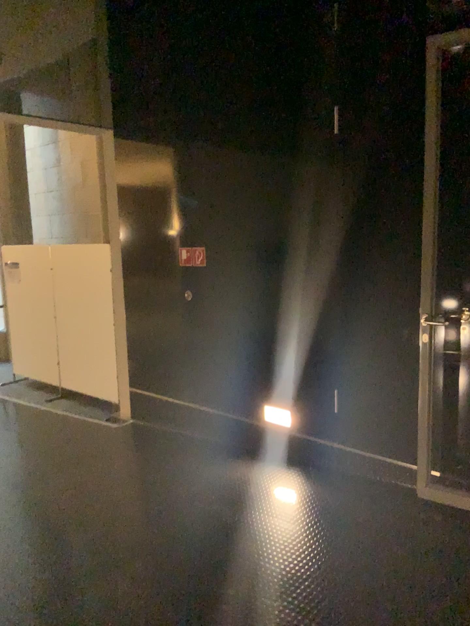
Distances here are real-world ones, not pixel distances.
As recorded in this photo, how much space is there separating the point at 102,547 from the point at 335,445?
65.5 inches

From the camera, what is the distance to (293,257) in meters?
3.65

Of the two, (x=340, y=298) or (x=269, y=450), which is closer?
(x=340, y=298)

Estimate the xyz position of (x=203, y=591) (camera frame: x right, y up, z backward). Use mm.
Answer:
(-142, -1318, -2408)

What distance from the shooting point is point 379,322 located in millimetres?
3295

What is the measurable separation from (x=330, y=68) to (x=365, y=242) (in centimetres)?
114

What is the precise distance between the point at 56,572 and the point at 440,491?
2.14 metres

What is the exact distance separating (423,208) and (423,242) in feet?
0.60

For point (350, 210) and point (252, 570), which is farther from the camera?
point (350, 210)

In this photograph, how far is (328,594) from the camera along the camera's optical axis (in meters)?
2.34

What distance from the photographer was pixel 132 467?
12.9ft

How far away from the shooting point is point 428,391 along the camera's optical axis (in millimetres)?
2896

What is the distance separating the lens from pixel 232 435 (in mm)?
4238

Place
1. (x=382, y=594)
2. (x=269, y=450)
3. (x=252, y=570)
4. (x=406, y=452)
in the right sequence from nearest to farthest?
1. (x=382, y=594)
2. (x=252, y=570)
3. (x=406, y=452)
4. (x=269, y=450)

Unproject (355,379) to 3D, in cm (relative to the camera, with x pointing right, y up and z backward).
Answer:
(81, -49, -348)

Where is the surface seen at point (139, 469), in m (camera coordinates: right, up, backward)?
(-0.70, -1.22, -3.88)

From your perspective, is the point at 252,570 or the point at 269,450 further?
the point at 269,450

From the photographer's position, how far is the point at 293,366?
12.4 feet

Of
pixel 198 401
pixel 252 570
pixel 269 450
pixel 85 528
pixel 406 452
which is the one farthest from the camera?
pixel 198 401

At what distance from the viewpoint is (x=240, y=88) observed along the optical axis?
3797mm

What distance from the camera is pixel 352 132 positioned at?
3260 millimetres

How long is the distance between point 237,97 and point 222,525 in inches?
115

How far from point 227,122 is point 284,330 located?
160 cm
